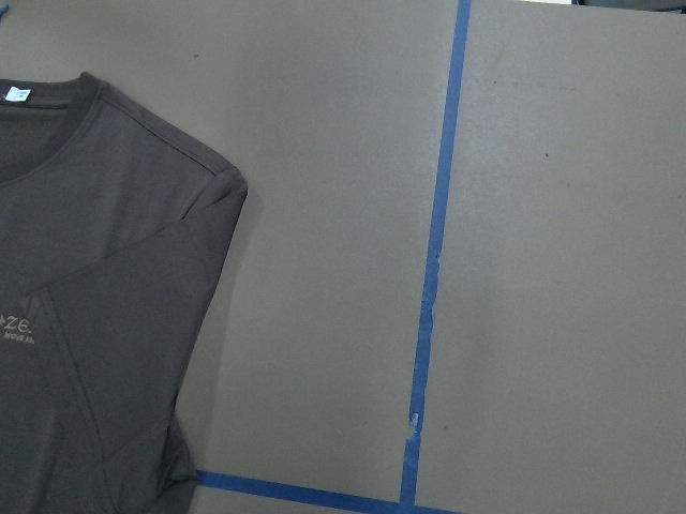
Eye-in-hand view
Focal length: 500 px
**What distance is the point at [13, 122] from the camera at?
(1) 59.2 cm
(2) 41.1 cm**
2

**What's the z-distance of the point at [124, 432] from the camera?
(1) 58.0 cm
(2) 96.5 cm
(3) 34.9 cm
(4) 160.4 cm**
3

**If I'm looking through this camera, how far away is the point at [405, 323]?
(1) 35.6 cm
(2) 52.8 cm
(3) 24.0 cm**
1

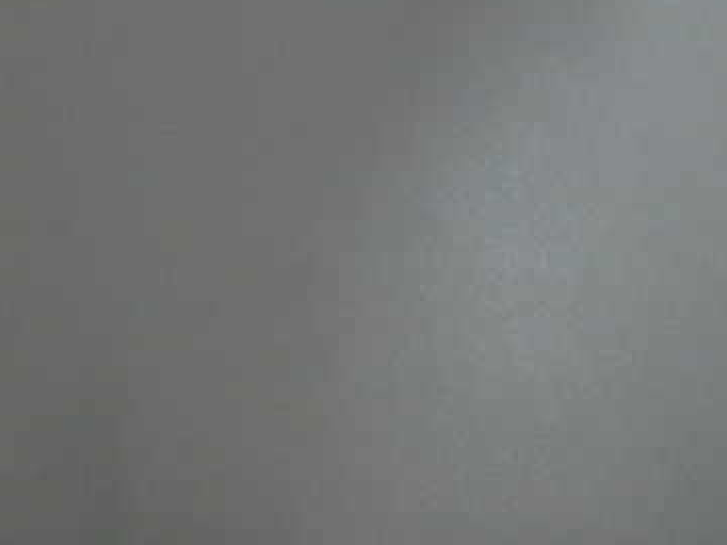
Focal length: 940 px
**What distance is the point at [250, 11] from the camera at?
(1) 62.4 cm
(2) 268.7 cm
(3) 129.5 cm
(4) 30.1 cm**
4

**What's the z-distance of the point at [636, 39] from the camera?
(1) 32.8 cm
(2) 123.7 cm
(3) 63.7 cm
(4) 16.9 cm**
1

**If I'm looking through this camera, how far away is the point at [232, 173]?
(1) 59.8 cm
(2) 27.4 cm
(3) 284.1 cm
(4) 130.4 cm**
2

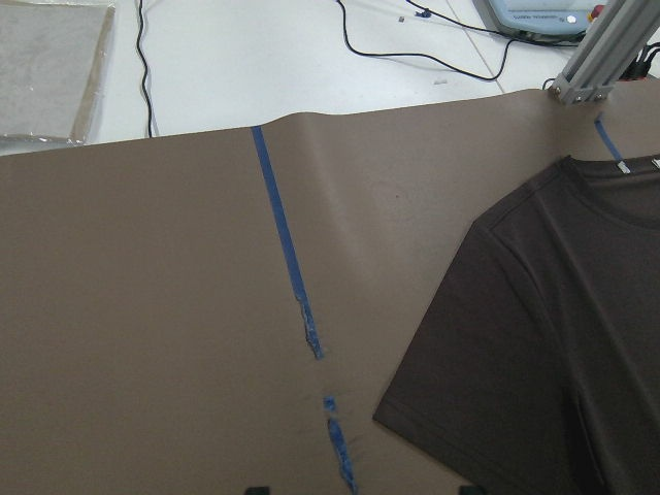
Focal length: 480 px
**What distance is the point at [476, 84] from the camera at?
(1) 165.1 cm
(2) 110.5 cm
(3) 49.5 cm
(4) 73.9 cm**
4

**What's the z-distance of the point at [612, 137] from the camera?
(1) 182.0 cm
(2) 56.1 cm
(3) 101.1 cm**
2

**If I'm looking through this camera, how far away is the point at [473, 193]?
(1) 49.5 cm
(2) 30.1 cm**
1

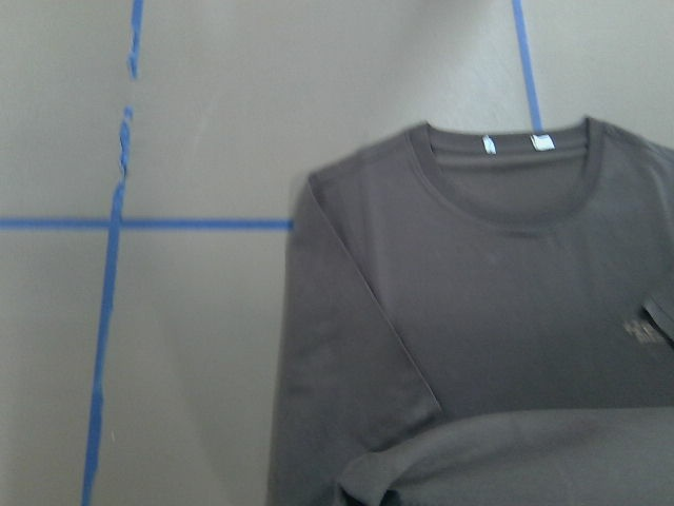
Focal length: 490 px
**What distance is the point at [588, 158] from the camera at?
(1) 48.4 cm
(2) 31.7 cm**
1

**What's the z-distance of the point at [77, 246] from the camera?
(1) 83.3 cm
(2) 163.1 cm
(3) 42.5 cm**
3

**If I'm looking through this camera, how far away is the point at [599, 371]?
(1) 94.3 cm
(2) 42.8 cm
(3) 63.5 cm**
2

